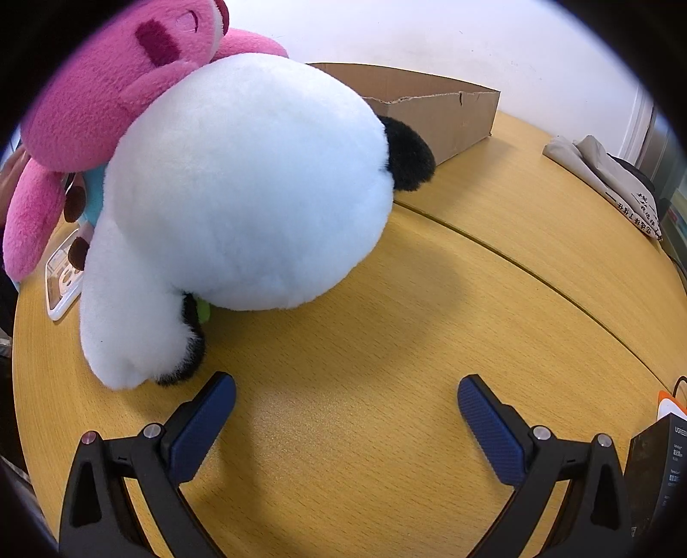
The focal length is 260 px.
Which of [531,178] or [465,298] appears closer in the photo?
[465,298]

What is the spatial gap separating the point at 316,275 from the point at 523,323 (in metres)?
0.125

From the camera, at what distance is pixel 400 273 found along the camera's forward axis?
6.03 inches

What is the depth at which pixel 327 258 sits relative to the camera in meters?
0.089

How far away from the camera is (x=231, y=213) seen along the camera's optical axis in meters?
0.066

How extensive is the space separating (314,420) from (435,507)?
6.6 cm

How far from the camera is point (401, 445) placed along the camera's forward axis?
0.097 metres

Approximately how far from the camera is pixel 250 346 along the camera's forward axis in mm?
126

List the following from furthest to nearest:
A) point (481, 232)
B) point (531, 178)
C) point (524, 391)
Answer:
point (531, 178), point (481, 232), point (524, 391)

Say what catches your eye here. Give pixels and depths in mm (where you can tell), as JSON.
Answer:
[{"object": "pink plush", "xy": [111, 81]}, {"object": "cardboard box", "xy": [446, 111], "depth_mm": 186}, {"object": "dark carton", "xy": [656, 475]}]

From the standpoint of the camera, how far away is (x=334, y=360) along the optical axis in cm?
12.1

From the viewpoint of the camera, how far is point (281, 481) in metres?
0.087

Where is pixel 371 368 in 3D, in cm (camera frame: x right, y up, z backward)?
(1.2, -3.3, -11.9)

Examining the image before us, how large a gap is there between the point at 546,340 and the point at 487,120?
0.355 m

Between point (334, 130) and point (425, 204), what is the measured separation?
14.4 cm

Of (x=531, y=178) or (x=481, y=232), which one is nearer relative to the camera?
(x=481, y=232)

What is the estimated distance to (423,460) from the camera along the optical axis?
0.093 metres

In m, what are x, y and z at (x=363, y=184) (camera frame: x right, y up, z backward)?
(0.006, 0.038, -0.083)
